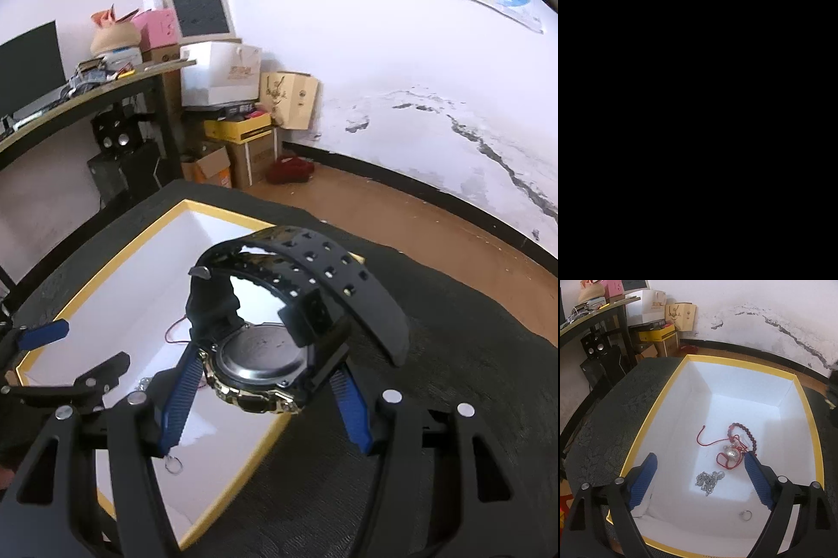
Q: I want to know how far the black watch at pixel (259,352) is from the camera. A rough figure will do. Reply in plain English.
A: The scene depth at the black watch at pixel (259,352) is 11 centimeters.
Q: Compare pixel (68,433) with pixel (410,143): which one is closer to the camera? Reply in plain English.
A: Between pixel (68,433) and pixel (410,143), the one closer to the camera is pixel (68,433).
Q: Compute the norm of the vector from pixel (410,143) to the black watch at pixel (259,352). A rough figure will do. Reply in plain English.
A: The distance from pixel (410,143) to the black watch at pixel (259,352) is 148 centimeters.
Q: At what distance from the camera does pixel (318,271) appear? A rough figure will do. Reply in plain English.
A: In camera coordinates, pixel (318,271) has a depth of 8 centimeters.
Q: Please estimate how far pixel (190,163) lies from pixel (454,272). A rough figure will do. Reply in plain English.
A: Pixel (190,163) and pixel (454,272) are 126 centimeters apart.
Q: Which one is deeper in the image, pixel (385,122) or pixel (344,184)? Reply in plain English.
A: Between pixel (344,184) and pixel (385,122), the one lying at greater depth is pixel (344,184).
